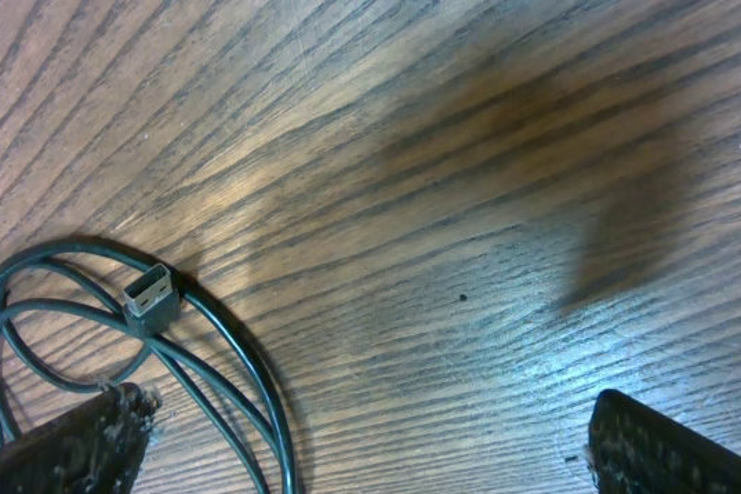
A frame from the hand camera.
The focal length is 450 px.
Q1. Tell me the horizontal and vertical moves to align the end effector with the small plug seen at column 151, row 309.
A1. 0.065 m left and 0.001 m up to line up with the small plug seen at column 151, row 309.

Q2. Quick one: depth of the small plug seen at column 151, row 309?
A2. Its depth is about 0.128 m.

